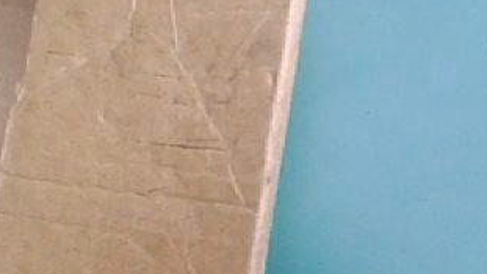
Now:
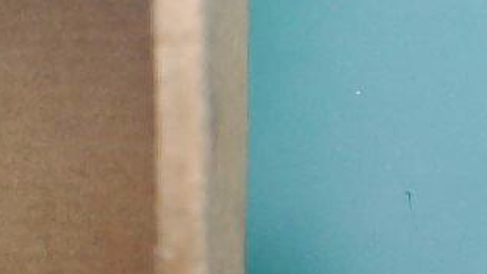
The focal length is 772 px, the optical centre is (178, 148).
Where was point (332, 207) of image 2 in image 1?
[389, 51]
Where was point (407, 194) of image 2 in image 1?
[484, 45]
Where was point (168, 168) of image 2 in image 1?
moved
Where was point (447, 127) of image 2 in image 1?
out of view
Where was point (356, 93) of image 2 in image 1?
out of view
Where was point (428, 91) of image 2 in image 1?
out of view
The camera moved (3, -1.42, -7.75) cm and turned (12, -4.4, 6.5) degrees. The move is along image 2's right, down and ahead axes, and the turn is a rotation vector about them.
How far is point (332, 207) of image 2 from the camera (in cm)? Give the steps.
In image 1: (389, 51)
Lens distortion: small
Without the rotation = (389, 51) rotated by (-12, 4.4, -6.5) degrees = (449, 186)
Parallax in x = 449 − 332 = 117 px
Pixels from centre = 449 − 178 = 271 px
Depth = (focal length × move right − pixels from centre × move ahead) / parallax = (772 × 3 − 271 × (-7.75)) / 117 = (2316 − (-2100.25)) / 117 = 4416.25 / 117 = 37.7 cm
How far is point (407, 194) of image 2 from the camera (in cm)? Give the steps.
In image 1: (484, 45)
Lens distortion: small
Without the rotation = (484, 45) rotated by (-12, 4.4, -6.5) degrees = (546, 168)
Parallax in x = 546 − 407 = 139 px
Pixels from centre = 546 − 178 = 368 px
Depth = (focal length × move right − pixels from centre × move ahead) / parallax = (772 × 3 − 368 × (-7.75)) / 139 = (2316 − (-2852)) / 139 = 5168 / 139 = 37.2 cm
